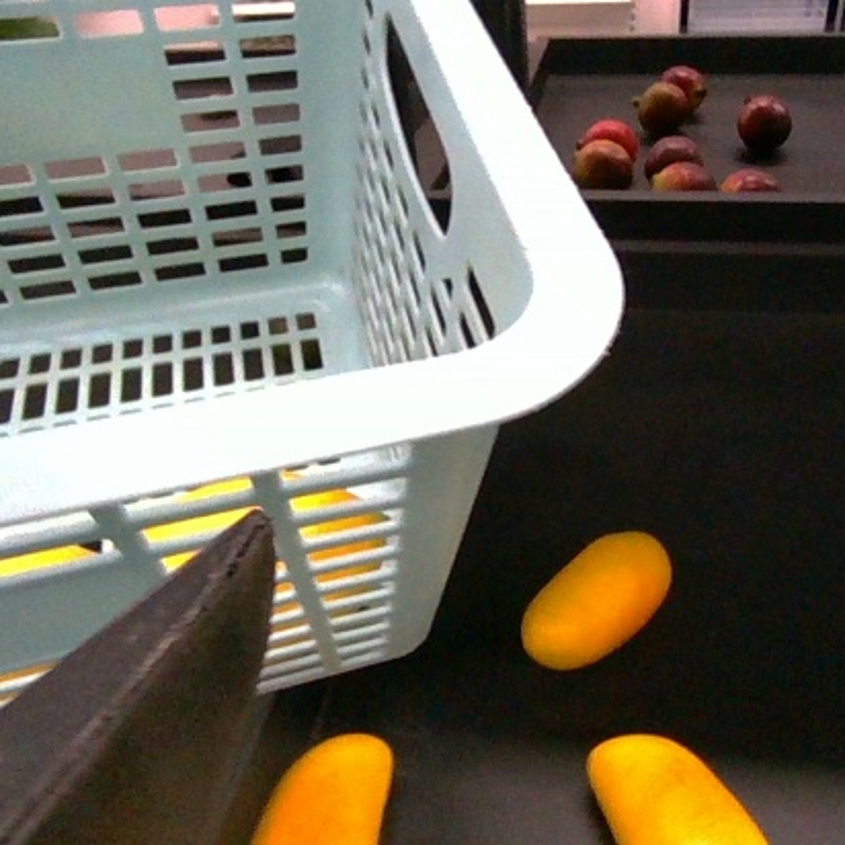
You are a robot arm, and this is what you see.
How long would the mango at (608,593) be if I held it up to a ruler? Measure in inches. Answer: Best guess, 4.4 in.
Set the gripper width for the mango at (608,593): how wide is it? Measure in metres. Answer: About 0.062 m across.
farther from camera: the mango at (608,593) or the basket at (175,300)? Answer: The mango is more distant.
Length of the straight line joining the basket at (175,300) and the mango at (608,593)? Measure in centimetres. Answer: Roughly 30.9 cm.
